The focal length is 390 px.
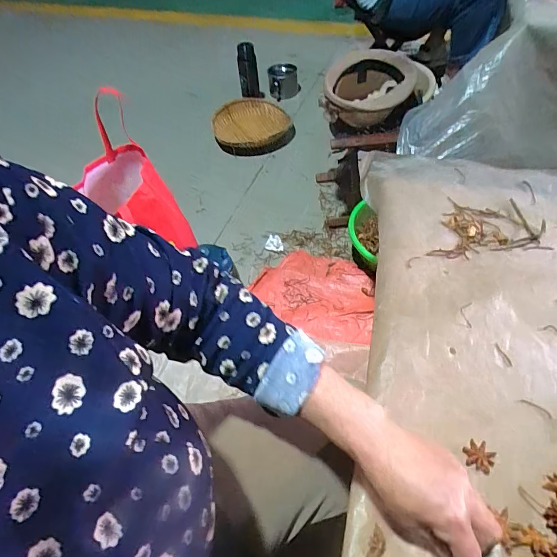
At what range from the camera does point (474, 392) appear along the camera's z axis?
0.434 metres

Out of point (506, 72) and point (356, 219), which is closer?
point (506, 72)

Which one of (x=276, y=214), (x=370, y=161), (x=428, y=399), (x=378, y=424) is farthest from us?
(x=276, y=214)

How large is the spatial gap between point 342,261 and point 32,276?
990 millimetres

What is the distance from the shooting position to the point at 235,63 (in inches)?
68.30

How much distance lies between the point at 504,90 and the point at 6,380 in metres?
1.089

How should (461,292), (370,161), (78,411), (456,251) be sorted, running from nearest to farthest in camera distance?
(78,411)
(461,292)
(456,251)
(370,161)

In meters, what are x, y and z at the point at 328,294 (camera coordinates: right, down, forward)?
(0.136, 0.044, 1.067)

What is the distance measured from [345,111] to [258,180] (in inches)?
21.08

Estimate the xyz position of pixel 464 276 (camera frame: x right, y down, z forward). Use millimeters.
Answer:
(258, -3, 538)

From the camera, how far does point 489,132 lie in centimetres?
92.9

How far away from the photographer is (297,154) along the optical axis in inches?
61.20

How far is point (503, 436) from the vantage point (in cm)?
40.8

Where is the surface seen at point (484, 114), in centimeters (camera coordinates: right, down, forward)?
(49.3, -39.3, 93.0)

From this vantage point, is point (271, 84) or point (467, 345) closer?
point (467, 345)

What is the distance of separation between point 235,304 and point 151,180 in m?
0.804

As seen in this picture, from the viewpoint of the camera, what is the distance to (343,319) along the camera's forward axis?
1.028 meters

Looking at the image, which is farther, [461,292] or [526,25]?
[526,25]

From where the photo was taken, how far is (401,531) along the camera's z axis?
36.1 cm

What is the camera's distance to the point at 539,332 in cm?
47.7

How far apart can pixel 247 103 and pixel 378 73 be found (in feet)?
2.663

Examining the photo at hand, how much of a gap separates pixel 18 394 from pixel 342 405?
23.6 cm

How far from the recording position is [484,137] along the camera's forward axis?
0.942 m
